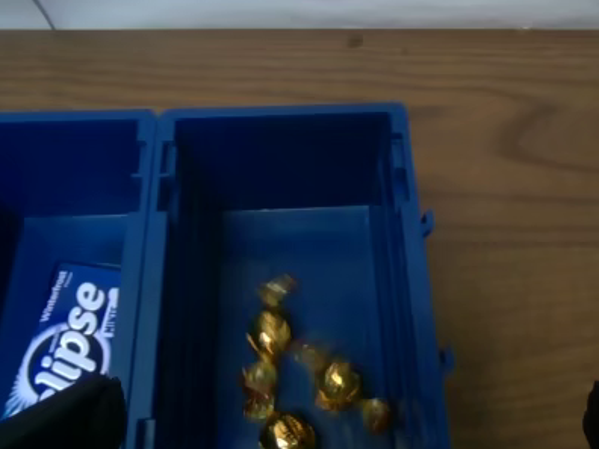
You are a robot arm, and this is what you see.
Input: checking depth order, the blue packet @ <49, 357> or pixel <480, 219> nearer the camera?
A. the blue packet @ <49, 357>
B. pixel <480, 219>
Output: A
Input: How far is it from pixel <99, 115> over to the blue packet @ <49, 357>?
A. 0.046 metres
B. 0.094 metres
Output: B
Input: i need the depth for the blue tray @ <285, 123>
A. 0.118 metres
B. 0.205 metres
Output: B
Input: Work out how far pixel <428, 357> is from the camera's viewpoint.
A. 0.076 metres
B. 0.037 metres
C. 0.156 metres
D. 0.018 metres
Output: C
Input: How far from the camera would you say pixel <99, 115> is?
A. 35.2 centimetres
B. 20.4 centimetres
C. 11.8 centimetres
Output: B
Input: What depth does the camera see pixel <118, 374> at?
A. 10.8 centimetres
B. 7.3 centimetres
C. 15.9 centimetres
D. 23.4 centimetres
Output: C
